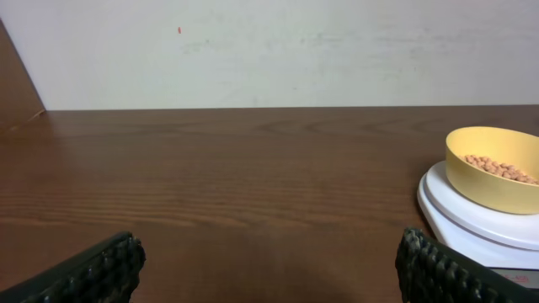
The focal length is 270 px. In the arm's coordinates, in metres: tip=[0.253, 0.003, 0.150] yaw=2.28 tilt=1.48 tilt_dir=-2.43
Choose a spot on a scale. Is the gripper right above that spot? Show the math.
Scale: at (493, 236)
Where the gripper would land: below the picture
Offset right in the picture ~ 0.208 m
Offset up in the picture ~ 0.113 m
Picture right, in the arm's axes = (cos(yaw), sin(yaw)) = (cos(2.28), sin(2.28)) = (-0.651, 0.759)
Picture up, in the arm's axes = (-sin(yaw), cos(yaw)) = (-0.759, -0.651)
Move = offset right * picture right + offset up * picture up = 0.208 * (-0.651, 0.759) + 0.113 * (-0.759, -0.651) = (-0.221, 0.084) m
Target = tip + move = (0.253, 0.003) + (-0.221, 0.084) = (0.032, 0.087) m
Distance to move = sqrt((-0.221)**2 + 0.084**2) = 0.236 m
Lined up (within 0.02 m)? 0.236 >= 0.02, so no
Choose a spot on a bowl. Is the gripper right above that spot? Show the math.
Bowl: at (509, 196)
Where the gripper would land: below the picture
Offset right in the picture ~ 0.229 m
Offset up in the picture ~ 0.137 m
Picture right, in the arm's axes = (cos(yaw), sin(yaw)) = (cos(2.28), sin(2.28)) = (-0.651, 0.759)
Picture up, in the arm's axes = (-sin(yaw), cos(yaw)) = (-0.759, -0.651)
Move = offset right * picture right + offset up * picture up = 0.229 * (-0.651, 0.759) + 0.137 * (-0.759, -0.651) = (-0.253, 0.085) m
Target = tip + move = (0.253, 0.003) + (-0.253, 0.085) = (0.000, 0.088) m
Distance to move = sqrt((-0.253)**2 + 0.085**2) = 0.267 m
Lined up (within 0.02 m)? 0.267 >= 0.02, so no
